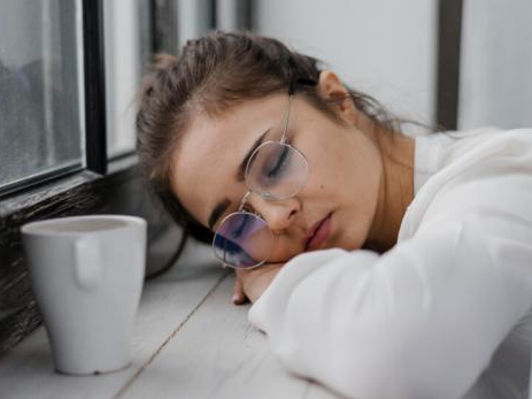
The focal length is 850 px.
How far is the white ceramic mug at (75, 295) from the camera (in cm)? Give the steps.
Edge pixels: (83, 215), (83, 375)
Actual span ≈ 12.5 cm
Apparent span = 375 - 215 = 160 px
Distance from the camera = focal length * actual span / apparent span = 850 * 12.5 / 160 = 66.4 cm
